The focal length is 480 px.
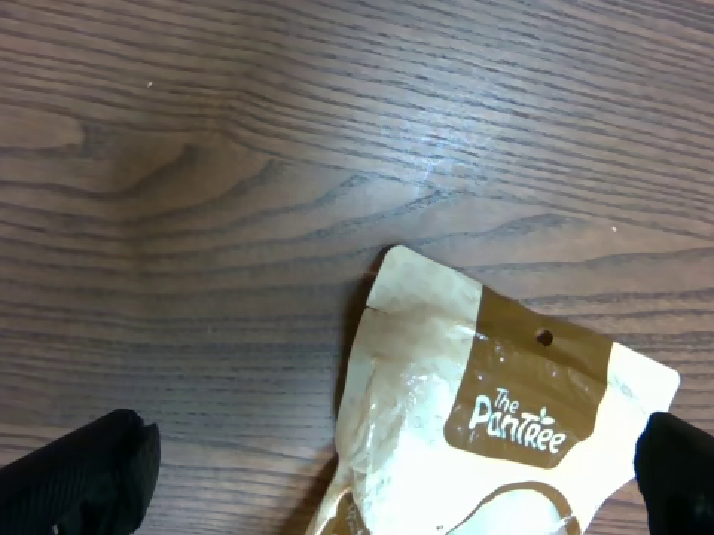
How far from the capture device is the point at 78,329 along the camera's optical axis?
19.4 cm

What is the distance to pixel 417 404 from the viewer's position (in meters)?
0.180

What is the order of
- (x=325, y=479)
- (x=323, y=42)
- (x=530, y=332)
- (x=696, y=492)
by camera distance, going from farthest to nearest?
1. (x=325, y=479)
2. (x=530, y=332)
3. (x=323, y=42)
4. (x=696, y=492)

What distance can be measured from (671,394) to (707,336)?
32mm

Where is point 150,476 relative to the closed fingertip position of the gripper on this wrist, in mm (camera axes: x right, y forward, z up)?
(-44, 2, -7)

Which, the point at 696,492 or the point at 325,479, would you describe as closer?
the point at 696,492

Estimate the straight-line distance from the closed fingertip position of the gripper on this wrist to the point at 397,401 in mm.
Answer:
87

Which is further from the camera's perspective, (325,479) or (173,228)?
(325,479)

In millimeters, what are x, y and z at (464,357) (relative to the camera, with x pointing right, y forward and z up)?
(42, 184, -35)

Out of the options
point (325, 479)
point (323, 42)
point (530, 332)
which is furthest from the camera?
point (325, 479)

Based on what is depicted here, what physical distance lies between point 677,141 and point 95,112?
0.229 metres

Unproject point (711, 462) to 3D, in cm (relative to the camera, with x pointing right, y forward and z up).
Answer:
(5.4, 7.0, -3.0)

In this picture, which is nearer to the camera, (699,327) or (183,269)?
(183,269)

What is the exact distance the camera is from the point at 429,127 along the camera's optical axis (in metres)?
0.187

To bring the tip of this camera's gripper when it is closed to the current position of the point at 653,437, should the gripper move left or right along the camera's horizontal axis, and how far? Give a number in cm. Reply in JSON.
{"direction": "right", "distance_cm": 5.2}

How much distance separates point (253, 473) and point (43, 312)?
108 mm

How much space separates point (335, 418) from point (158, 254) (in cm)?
10.0

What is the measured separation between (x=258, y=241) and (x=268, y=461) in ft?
0.321

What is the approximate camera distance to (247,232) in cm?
19.1

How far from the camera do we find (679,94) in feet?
0.627

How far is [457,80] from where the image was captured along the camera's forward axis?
184 mm

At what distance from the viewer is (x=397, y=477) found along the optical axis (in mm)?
179

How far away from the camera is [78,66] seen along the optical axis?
0.568ft

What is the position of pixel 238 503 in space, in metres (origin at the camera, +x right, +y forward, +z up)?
(-0.053, 0.217, -0.105)

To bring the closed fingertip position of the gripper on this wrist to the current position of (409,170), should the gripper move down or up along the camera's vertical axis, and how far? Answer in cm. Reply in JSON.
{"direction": "up", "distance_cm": 7.2}

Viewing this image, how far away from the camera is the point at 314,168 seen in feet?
0.614

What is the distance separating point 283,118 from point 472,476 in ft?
0.512
